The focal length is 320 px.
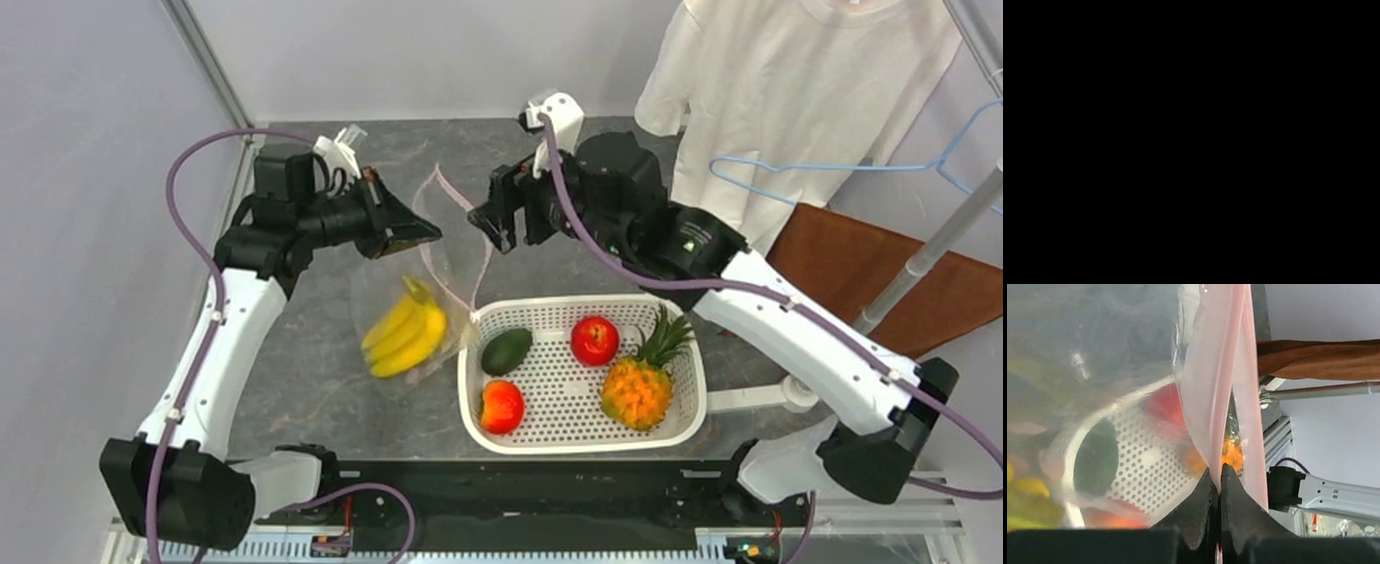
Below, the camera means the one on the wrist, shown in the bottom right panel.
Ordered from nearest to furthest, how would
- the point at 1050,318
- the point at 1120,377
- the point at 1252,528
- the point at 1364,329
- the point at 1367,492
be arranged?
the point at 1252,528, the point at 1050,318, the point at 1120,377, the point at 1367,492, the point at 1364,329

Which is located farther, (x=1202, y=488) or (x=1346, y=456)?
(x=1346, y=456)

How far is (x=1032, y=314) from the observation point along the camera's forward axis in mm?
357

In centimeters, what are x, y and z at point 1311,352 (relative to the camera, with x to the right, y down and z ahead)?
(20.5, -12.4, 53.7)

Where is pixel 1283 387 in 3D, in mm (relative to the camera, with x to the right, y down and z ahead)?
(225, -91, 774)

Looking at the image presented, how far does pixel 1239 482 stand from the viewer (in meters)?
0.119

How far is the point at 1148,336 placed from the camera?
1.451 feet

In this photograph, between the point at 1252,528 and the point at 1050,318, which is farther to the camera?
the point at 1050,318

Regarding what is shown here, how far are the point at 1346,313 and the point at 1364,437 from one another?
1.080 feet

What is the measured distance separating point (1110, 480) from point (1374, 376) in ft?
1.524

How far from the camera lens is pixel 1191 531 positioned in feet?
0.247

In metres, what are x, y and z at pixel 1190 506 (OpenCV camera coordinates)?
(-0.001, 0.025, 0.095)

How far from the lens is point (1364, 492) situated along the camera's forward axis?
1.724 feet

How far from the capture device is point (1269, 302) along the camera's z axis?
2.586 feet

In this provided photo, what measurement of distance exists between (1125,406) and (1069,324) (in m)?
0.113

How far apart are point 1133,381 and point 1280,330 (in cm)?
51.1

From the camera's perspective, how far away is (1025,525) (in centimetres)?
29.9

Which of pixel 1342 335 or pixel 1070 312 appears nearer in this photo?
pixel 1070 312

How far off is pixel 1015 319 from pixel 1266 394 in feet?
1.687

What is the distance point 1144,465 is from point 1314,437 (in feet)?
2.040

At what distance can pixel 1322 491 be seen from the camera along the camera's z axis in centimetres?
56.2

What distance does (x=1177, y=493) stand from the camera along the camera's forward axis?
1.542 feet

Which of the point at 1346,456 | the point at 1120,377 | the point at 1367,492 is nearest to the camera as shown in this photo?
the point at 1120,377
